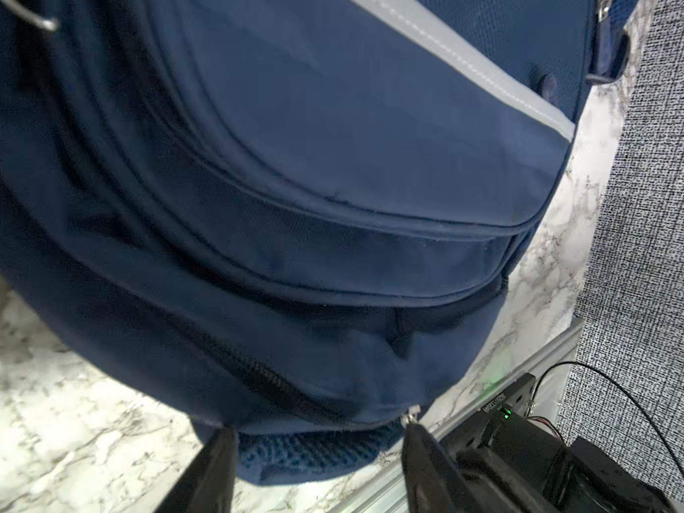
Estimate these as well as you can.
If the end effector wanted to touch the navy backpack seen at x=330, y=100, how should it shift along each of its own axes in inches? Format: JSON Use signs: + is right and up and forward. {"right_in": 0.2, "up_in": 3.2, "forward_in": 0.6}
